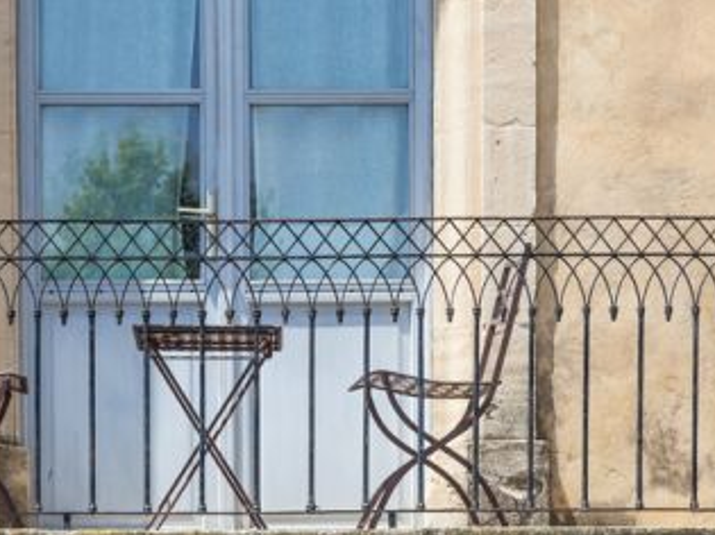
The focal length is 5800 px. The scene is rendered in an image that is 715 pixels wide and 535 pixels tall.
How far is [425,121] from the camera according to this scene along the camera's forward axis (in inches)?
650

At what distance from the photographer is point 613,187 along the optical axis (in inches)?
629

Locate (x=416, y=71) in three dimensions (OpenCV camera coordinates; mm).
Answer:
(169, -561, 16561)

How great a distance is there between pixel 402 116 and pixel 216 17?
607mm

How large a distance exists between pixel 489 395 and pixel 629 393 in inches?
21.7

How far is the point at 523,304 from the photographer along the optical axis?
15978 millimetres

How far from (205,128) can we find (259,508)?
52.9 inches

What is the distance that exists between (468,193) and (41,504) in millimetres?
1480

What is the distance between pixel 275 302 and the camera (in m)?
16.5

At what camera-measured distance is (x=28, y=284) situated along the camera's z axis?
1627cm

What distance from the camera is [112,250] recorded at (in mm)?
16396

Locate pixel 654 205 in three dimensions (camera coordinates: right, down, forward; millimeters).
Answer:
(816, -171, 15943)

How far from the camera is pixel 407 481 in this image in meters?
16.3

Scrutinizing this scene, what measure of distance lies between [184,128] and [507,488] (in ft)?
5.26

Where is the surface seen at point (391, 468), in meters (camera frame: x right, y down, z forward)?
(0.10, 0.56, 16.25)

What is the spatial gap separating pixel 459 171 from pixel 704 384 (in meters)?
0.92

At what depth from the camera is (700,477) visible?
1588cm

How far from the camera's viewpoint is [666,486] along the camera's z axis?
15861 mm
